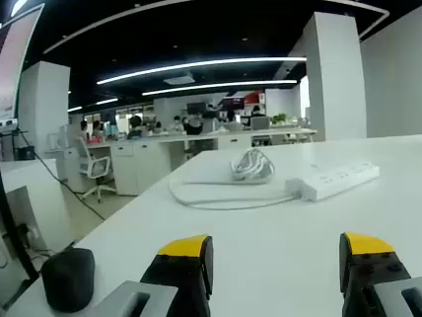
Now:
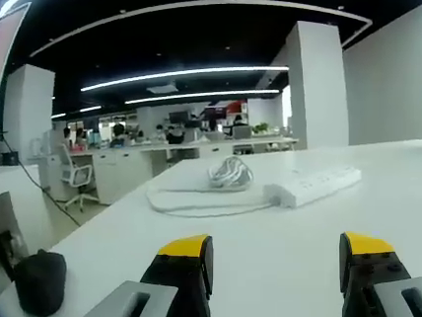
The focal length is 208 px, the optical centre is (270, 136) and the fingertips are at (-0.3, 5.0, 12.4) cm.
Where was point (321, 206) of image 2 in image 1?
[340, 201]
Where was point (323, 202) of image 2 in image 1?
[343, 197]
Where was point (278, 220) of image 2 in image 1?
[298, 214]
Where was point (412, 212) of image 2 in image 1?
out of view
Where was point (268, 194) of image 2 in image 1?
[290, 188]
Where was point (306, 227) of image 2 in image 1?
[325, 221]
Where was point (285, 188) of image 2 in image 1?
[306, 182]
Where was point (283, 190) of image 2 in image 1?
[304, 184]
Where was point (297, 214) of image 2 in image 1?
[317, 208]
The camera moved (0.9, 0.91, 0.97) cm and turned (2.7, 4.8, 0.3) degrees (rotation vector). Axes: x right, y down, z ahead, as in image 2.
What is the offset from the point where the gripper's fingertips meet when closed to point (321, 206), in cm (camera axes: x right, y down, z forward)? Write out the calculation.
Match in image 1: (340, 201)
Lens distortion: small
With the camera's turn undone = (340, 201) rotated by (-2.7, -4.8, -0.3) degrees = (322, 210)
Parallax in y = 210 - 206 = 4 px, too small to triangulate
Depth ≈ 32.4 cm
Right of the camera ≈ 8.4 cm
Down from the camera ≈ 11.7 cm
From the fingertips = (right, down, depth) - fingertips = (8.4, 11.7, 32.4) - (-0.3, 5.0, 12.4) = (8.7, 6.7, 20.0) cm
Would closing now pinch that exact spot? no
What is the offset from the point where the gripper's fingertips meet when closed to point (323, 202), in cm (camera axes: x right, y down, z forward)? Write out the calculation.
Match in image 1: (343, 197)
Lens distortion: small
With the camera's turn undone = (343, 197) rotated by (-2.7, -4.8, -0.3) degrees = (325, 206)
Parallax in y = 206 - 202 = 4 px, too small to triangulate
Depth ≈ 33.9 cm
Right of the camera ≈ 9.2 cm
Down from the camera ≈ 11.5 cm
From the fingertips = (right, down, depth) - fingertips = (9.2, 11.5, 33.9) - (-0.3, 5.0, 12.4) = (9.5, 6.5, 21.5) cm
Would closing now pinch that exact spot? no
